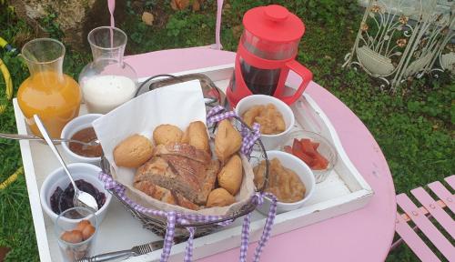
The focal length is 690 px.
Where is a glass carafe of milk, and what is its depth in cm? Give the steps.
Location: (107, 72)
Endpoints: (106, 113), (108, 26)
Size in pixels = sqrt((108 - 106)^2 + (113 - 26)^2) = 87 px
Real size: about 14.5 cm
Distance = focal length * real size / size in pixels = 690 * 14.5 / 87 = 115.0 cm
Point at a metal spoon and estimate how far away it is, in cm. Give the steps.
Location: (78, 194)
Endpoints: (34, 115), (95, 210)
Size in pixels = sqrt((95 - 34)^2 + (210 - 115)^2) = 113 px
Real size: about 16.7 cm
Distance = focal length * real size / size in pixels = 690 * 16.7 / 113 = 102.0 cm
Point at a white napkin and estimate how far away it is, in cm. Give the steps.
Location: (149, 118)
Endpoints: (102, 146), (201, 88)
Size in pixels = sqrt((201 - 102)^2 + (146 - 88)^2) = 115 px
Real size: about 17.7 cm
Distance = focal length * real size / size in pixels = 690 * 17.7 / 115 = 106.2 cm
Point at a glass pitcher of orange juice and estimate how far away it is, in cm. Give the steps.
Location: (47, 87)
Endpoints: (41, 38), (55, 137)
Size in pixels = sqrt((55 - 41)^2 + (137 - 38)^2) = 100 px
Real size: about 16.0 cm
Distance = focal length * real size / size in pixels = 690 * 16.0 / 100 = 110.4 cm
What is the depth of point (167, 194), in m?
0.962
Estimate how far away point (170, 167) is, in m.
0.975
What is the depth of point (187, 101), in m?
1.071
